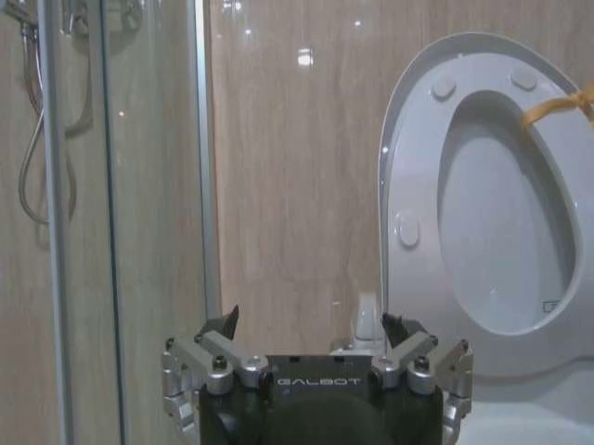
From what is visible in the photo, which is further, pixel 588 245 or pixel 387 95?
pixel 387 95

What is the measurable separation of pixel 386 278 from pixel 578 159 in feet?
1.115

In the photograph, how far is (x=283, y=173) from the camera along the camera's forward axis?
79.8cm

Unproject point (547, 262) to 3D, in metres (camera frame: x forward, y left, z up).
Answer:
(0.489, -0.415, -0.045)

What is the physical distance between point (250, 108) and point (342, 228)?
0.348 m

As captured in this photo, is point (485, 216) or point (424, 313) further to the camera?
point (485, 216)

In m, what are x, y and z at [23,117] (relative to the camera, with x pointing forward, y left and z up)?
(0.868, 0.788, 0.236)

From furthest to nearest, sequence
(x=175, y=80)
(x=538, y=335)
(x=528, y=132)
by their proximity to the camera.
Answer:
1. (x=175, y=80)
2. (x=528, y=132)
3. (x=538, y=335)

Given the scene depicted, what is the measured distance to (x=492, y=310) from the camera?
0.497 metres

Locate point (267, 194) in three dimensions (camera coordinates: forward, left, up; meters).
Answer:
(0.796, 0.078, 0.064)

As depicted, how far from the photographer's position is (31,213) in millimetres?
856

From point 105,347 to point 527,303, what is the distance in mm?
675

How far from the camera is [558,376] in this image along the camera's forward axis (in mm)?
400

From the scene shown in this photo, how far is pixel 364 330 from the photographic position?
2.122 ft

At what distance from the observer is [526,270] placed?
50.3cm

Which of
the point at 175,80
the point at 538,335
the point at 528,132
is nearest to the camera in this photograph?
the point at 538,335

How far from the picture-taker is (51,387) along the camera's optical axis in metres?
0.854

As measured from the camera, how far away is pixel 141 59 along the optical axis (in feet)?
1.890

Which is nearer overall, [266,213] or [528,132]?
[528,132]

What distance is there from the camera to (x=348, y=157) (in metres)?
0.789

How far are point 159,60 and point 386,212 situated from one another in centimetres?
53.0

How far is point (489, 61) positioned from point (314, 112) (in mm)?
408

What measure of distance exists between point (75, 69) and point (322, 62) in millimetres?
683
